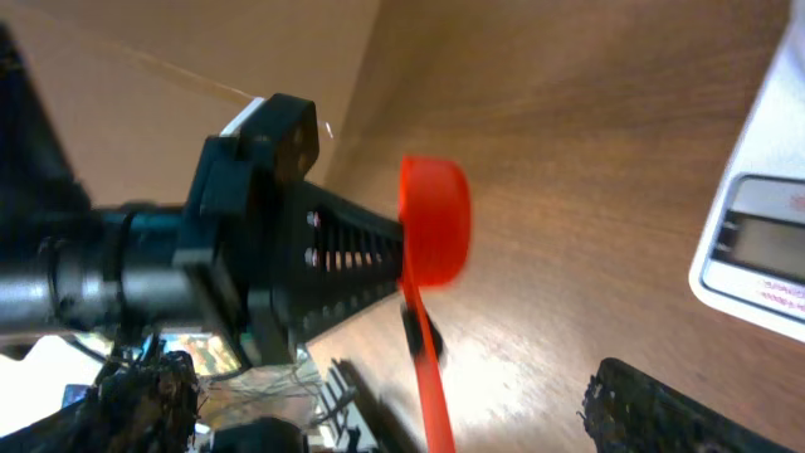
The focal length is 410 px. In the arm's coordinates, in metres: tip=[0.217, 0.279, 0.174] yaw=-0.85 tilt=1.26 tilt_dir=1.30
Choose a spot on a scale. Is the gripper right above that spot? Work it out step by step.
Scale: pixel (747, 269)
Where the gripper would land: (759, 411)
Offset right in the picture ≈ 0.023 m (as if seen from straight overhead; perspective puts the point's pixel left of the landing spot)
Offset up in the picture ≈ 0.055 m
Picture right, in the arm's axes = (cos(yaw), sin(yaw)) = (cos(-0.85), sin(-0.85)) = (0.660, -0.751)
Picture up, in the arm's axes = (-sin(yaw), cos(yaw)) = (0.751, 0.660)
Move = offset right · picture right + offset up · picture up = 0.023 · (0.660, -0.751) + 0.055 · (0.751, 0.660) = (0.056, 0.019) m
Target = tip + move = (0.217, 0.279) + (0.056, 0.019) = (0.273, 0.298) m
Length of the move = √(0.056² + 0.019²) = 0.059 m
Lined up (within 0.02 m)? 0.059 ≥ 0.02, so no
